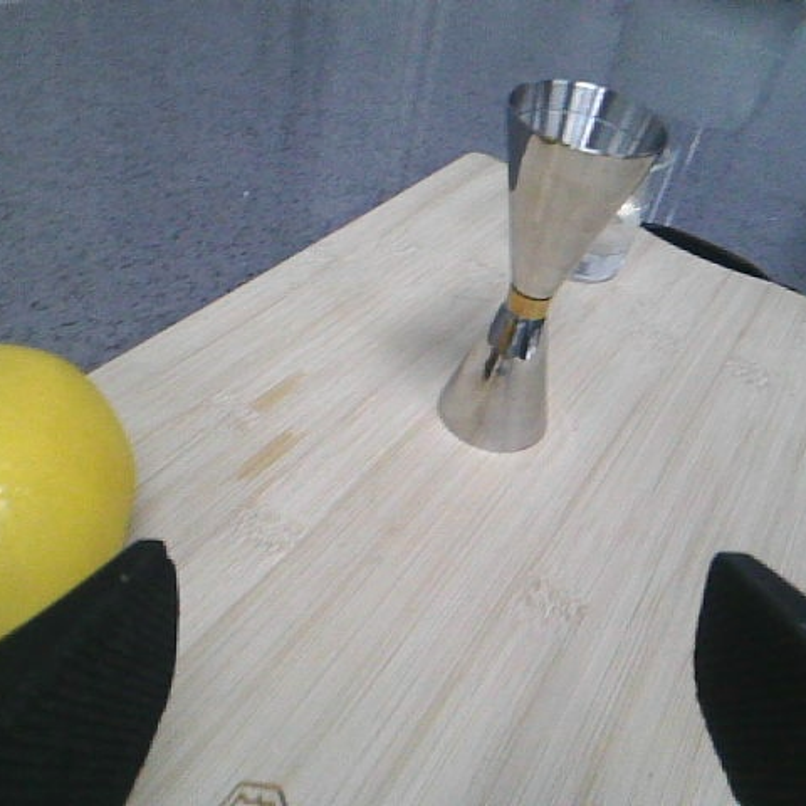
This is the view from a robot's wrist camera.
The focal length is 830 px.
Q: From the camera's view, which way should the gripper move to reach the lemon seen at column 20, row 465: left or right?
A: Left.
Q: Would the jigger seen at column 558, row 118 have to move rightward in the picture to reach its centre?
A: No.
Q: Which is horizontally closer to the image's left edge, the lemon seen at column 20, row 465 or the jigger seen at column 558, row 118?
A: The lemon.
